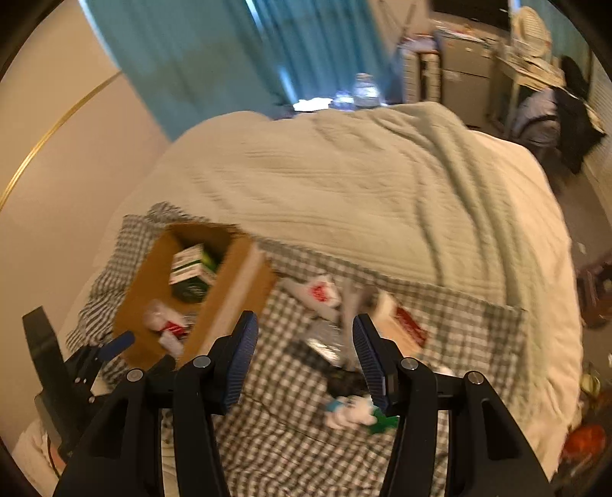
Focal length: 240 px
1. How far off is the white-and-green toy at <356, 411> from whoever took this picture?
Somewhere near 256 mm.
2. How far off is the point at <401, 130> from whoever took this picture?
Somewhere near 544 mm.
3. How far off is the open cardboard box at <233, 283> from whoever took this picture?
Somewhere near 322 mm.
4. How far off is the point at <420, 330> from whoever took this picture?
Somewhere near 320 mm.
